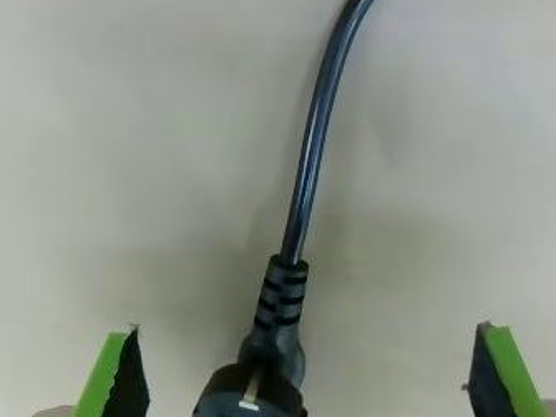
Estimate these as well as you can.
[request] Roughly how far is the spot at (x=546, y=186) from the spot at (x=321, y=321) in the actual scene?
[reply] 8.9 cm.
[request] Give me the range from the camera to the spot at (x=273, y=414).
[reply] 17.7 cm.
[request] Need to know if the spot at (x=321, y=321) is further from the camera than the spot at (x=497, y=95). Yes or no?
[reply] Yes.
